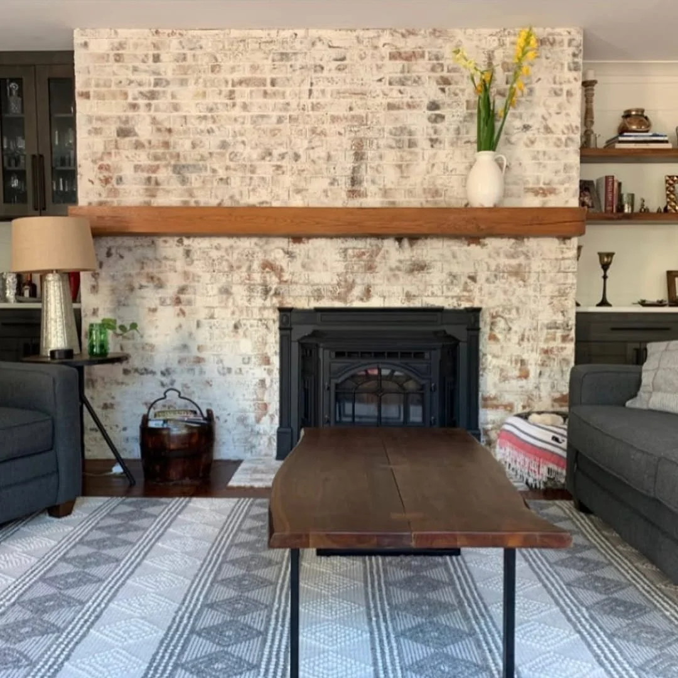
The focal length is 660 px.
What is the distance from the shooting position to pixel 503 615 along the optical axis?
1629 millimetres

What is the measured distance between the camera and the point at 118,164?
3857 mm

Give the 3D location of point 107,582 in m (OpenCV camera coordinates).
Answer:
(-0.75, 0.79, 2.14)

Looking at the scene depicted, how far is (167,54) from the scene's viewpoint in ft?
12.6

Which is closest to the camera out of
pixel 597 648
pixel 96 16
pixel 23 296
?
pixel 597 648

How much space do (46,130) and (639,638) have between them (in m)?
4.06

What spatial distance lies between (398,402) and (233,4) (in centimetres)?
233

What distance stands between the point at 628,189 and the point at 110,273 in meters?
3.44

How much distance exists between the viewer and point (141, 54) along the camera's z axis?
3.83 metres

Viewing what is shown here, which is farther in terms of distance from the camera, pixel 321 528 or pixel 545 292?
pixel 545 292

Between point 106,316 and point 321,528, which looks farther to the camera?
point 106,316

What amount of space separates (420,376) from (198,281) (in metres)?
1.42

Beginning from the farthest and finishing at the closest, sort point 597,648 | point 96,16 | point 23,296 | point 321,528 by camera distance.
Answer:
point 23,296 > point 96,16 > point 597,648 > point 321,528

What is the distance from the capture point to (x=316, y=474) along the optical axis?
1922mm

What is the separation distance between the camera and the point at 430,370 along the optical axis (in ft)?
12.4

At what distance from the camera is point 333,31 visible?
3.81 m

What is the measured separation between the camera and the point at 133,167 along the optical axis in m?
3.86

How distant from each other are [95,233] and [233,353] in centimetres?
103

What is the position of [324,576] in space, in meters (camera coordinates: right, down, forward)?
(-0.05, 0.78, 2.19)

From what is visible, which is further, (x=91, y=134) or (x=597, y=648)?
(x=91, y=134)

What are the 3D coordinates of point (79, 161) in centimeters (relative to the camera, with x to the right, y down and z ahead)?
(-151, -103, 385)

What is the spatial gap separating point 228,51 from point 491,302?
83.0 inches

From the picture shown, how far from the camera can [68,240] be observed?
10.8 feet
